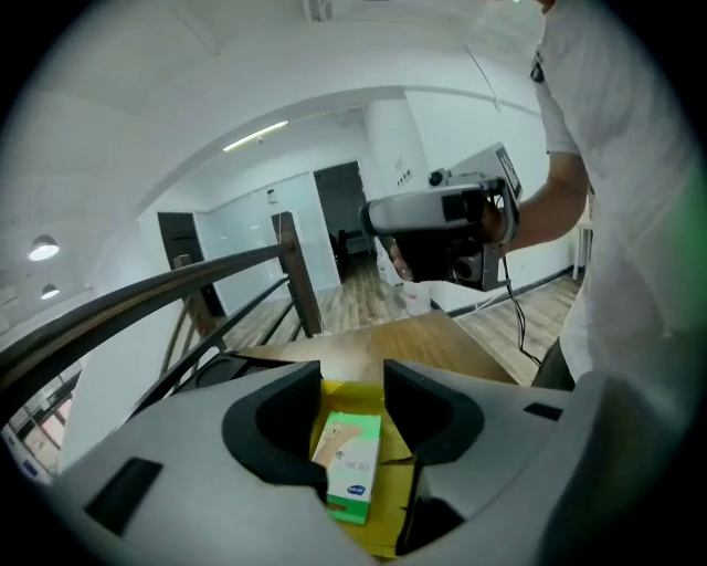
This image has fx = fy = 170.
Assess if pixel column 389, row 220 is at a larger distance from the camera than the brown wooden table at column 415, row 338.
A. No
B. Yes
A.
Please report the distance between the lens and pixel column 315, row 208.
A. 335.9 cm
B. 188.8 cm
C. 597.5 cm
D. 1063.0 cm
A.
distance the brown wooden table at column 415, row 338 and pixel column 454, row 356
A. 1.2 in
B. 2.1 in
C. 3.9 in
C.
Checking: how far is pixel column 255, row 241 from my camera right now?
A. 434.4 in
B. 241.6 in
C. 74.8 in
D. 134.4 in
D.
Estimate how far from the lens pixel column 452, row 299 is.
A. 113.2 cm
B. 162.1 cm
B.
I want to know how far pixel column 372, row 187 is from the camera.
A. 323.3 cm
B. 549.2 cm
A.
